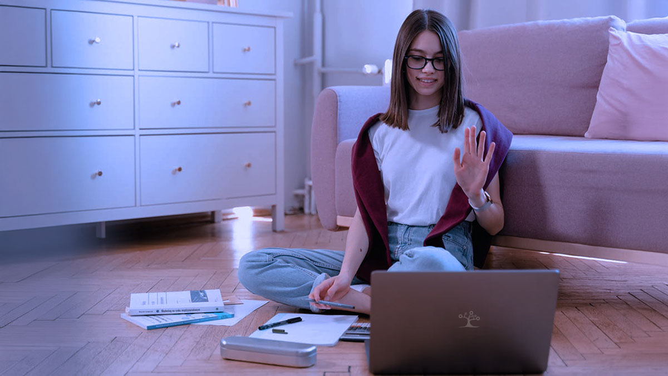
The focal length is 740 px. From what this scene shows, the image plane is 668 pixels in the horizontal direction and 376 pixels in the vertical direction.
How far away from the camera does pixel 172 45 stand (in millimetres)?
2750

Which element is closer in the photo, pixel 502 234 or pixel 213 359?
pixel 213 359

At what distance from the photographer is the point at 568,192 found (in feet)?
6.03

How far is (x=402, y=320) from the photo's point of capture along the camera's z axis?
1260 mm

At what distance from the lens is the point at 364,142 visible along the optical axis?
184 centimetres

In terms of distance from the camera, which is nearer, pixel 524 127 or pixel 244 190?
pixel 524 127

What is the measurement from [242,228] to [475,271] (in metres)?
2.10

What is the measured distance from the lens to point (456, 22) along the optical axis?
126 inches

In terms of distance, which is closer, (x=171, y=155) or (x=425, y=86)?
(x=425, y=86)

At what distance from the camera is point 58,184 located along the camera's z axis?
2539 mm

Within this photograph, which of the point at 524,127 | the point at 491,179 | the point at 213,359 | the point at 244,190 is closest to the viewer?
the point at 213,359

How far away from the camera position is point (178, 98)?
110 inches

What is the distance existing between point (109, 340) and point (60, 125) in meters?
1.17

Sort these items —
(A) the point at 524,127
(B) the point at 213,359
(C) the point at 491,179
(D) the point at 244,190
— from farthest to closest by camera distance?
(D) the point at 244,190 → (A) the point at 524,127 → (C) the point at 491,179 → (B) the point at 213,359

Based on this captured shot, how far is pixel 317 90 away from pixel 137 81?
3.66 feet

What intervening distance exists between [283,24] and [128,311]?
215 centimetres

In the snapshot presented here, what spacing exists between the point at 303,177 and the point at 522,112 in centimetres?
152

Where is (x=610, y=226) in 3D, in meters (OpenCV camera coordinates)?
(0.67, 0.09, 1.79)

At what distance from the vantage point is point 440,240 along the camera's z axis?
1.68 m

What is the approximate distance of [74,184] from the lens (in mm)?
2570

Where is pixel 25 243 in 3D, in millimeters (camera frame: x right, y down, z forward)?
(-1180, 213, 2852)

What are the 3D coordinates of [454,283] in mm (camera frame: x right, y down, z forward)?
(201, 159, 1242)

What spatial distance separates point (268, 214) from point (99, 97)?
1.23 metres
